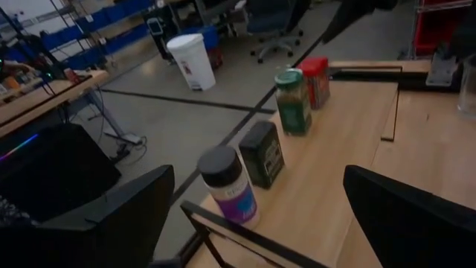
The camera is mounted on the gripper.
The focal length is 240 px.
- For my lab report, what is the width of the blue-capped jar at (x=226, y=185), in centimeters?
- 4.6 centimeters
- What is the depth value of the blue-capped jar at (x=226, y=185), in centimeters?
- 25.0 centimeters
